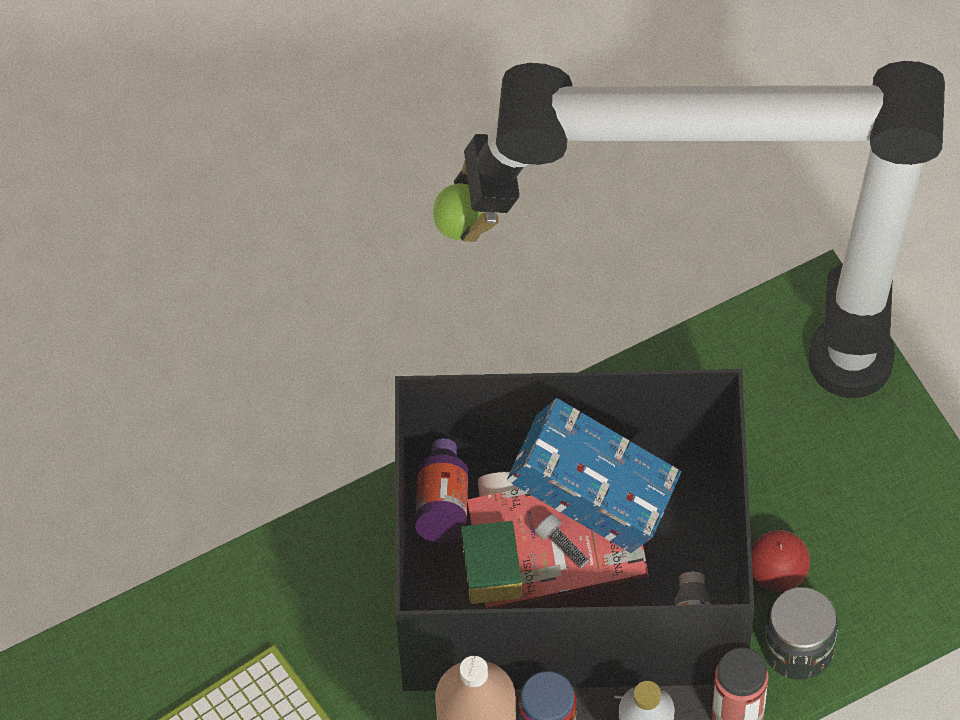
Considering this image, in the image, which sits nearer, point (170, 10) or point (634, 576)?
point (634, 576)

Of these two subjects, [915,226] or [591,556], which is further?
[915,226]

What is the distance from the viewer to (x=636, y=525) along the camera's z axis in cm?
436.2

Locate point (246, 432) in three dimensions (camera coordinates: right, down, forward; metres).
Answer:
(-0.327, 0.101, 5.380)

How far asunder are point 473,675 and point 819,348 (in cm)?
73.4

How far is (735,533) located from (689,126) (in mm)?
603

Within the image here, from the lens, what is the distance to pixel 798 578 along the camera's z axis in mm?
4493

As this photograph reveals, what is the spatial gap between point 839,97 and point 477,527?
680 mm

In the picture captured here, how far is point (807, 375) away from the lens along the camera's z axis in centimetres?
466.6

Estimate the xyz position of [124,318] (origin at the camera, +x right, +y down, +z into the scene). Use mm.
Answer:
(-506, -59, 5468)

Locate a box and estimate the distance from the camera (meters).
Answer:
(594, 476), 4.363 meters

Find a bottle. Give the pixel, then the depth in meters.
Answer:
(441, 493), 4.450 meters

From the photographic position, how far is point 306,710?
445.7 centimetres

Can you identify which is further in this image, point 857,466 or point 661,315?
point 661,315

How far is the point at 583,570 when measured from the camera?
4.431 metres

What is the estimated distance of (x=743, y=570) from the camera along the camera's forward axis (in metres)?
4.405

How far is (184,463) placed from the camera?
5.360m

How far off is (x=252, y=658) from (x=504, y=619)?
1.160ft

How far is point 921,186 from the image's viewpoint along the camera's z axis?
5.543 meters
